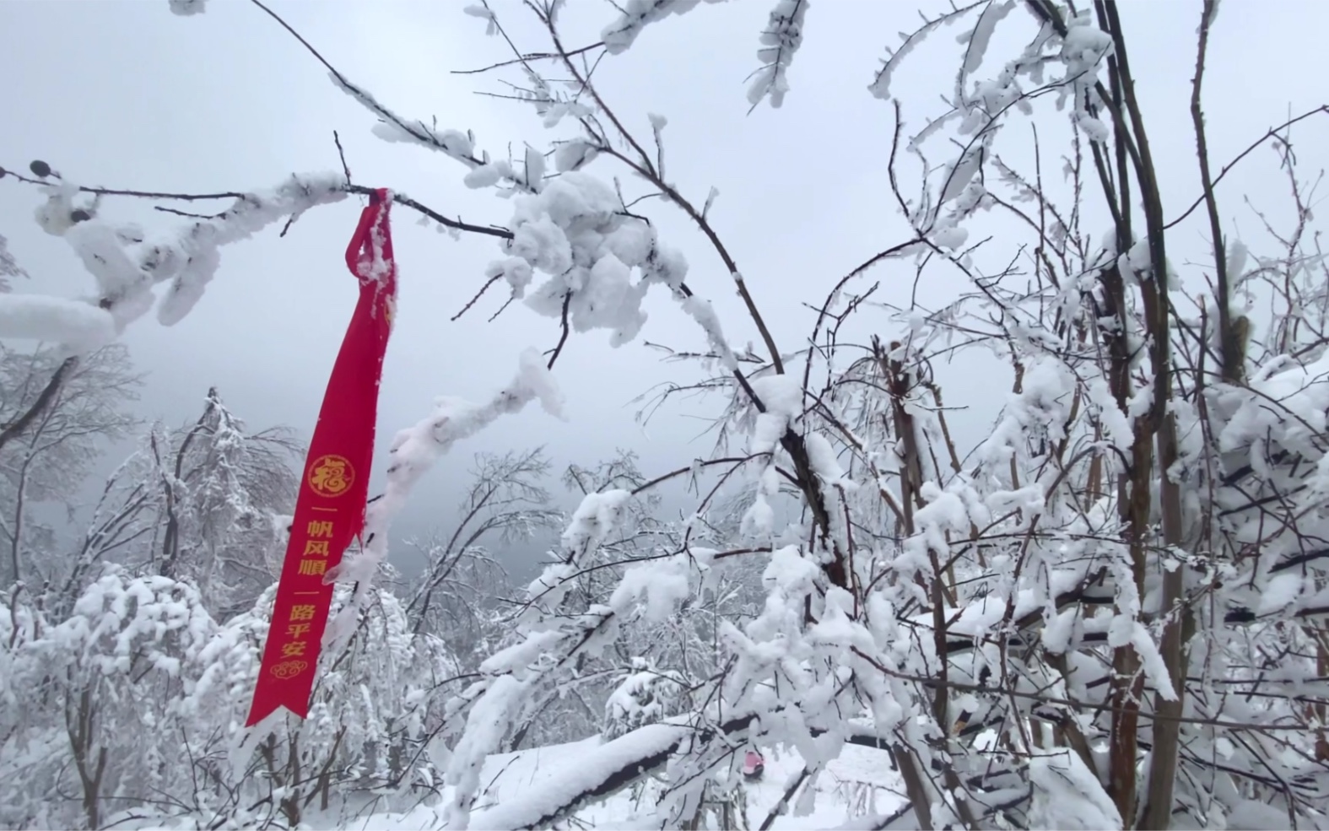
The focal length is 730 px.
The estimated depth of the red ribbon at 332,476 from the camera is 93.1 cm.
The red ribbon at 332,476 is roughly 8.3 cm across.
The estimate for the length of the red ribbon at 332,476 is 70.0 cm.
